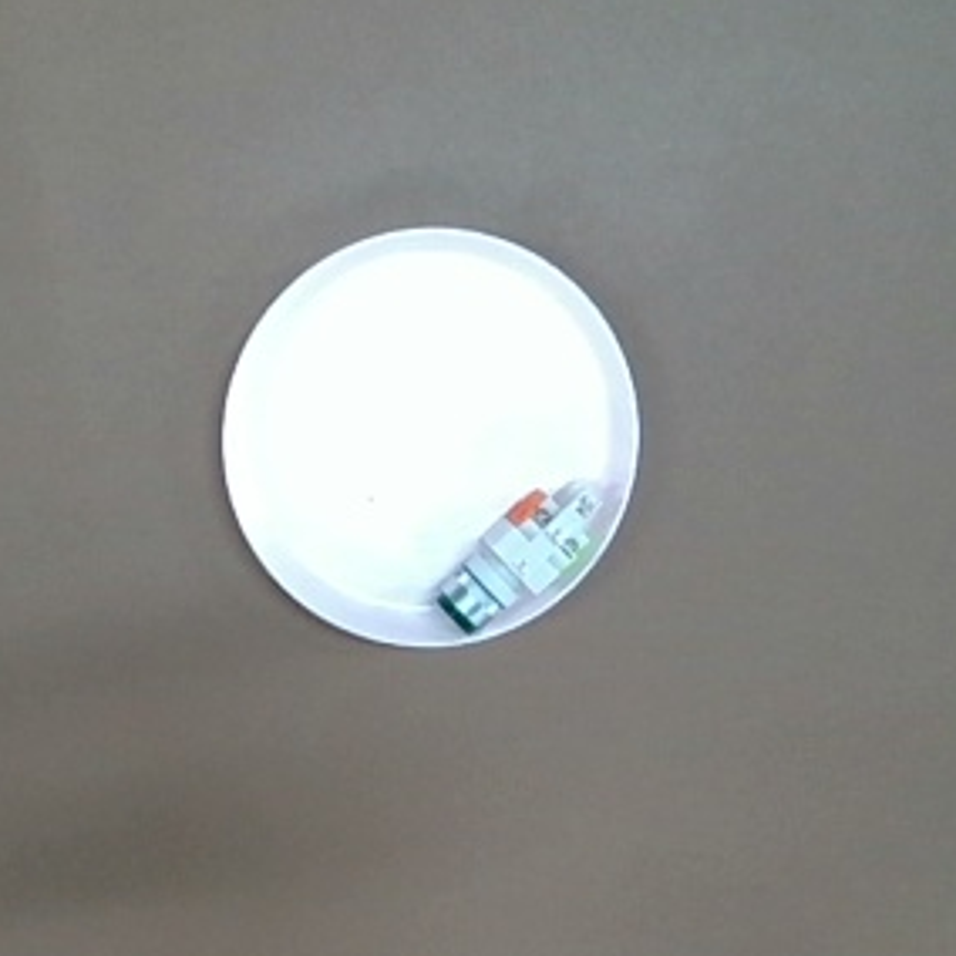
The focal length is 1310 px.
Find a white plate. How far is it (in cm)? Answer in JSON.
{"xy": [432, 378], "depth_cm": 58.9}
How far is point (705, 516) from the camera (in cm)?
60.0
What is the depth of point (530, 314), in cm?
58.2
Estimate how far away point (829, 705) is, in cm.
61.6
